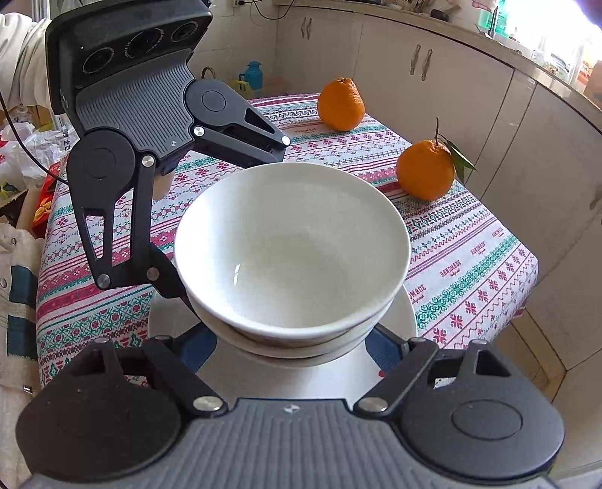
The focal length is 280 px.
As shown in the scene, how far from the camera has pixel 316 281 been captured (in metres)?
0.150

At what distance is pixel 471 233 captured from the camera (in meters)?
0.317

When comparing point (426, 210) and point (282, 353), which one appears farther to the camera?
point (426, 210)

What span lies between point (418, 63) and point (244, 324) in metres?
1.197

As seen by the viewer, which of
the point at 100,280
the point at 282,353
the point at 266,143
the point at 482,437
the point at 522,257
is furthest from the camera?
the point at 522,257

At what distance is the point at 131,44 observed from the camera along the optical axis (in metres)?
0.096

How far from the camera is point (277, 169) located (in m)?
0.151

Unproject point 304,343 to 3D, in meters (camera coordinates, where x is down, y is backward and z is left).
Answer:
(0.030, -0.096, -0.005)

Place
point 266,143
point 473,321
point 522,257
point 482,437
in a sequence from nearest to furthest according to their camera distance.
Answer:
point 482,437 → point 266,143 → point 473,321 → point 522,257

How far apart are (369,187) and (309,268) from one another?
54 millimetres

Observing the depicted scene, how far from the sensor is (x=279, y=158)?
0.642ft

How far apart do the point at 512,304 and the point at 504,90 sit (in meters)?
0.799

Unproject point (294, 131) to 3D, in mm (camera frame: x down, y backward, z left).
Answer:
(-209, -429, -6)

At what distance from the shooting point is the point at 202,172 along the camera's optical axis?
1.120 feet

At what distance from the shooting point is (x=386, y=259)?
4.79 inches

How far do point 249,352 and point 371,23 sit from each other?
1.396 metres

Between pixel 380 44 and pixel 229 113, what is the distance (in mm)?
1213

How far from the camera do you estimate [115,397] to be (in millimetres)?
51

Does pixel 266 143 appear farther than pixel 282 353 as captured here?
Yes

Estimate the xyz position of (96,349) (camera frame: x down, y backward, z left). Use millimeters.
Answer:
(32, -76, 68)

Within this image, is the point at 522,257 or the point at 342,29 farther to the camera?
the point at 342,29

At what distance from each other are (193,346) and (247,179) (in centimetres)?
9.1

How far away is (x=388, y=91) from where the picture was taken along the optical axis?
1.033 m
